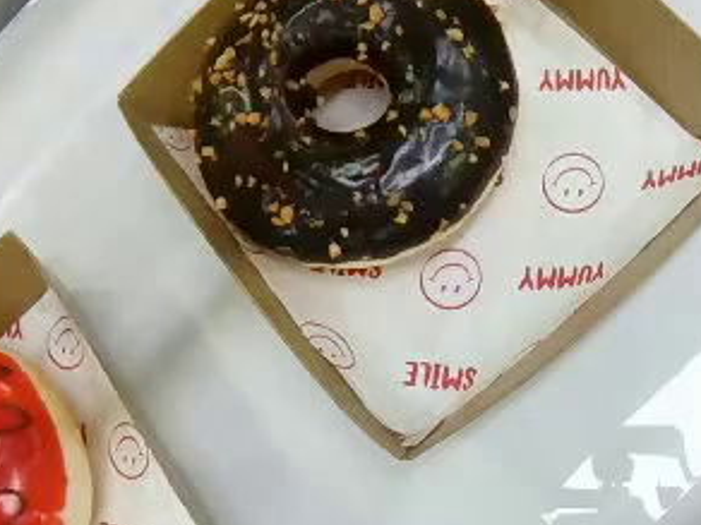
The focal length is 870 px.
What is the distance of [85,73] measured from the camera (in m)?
0.29

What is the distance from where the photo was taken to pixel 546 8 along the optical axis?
0.27m

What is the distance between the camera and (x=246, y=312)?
26.2 centimetres

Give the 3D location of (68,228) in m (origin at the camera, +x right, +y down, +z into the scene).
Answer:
(-0.094, -0.012, 0.279)

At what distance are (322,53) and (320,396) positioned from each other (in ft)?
0.34

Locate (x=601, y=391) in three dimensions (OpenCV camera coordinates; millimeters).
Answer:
(72, 37, 240)

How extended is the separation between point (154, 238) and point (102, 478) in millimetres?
77

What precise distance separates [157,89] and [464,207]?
103mm

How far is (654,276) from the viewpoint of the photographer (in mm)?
244

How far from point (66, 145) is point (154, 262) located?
5.5 centimetres

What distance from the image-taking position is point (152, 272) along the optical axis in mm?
271

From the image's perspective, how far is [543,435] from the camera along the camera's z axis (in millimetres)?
240

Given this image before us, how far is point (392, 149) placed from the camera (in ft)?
0.80

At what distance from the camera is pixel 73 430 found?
0.828 feet

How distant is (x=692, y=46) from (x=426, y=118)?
0.08 meters

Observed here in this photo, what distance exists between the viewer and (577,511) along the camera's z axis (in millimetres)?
233

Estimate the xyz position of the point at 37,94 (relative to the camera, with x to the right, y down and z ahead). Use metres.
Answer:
(-0.108, -0.059, 0.286)

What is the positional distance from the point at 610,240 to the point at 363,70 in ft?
0.29
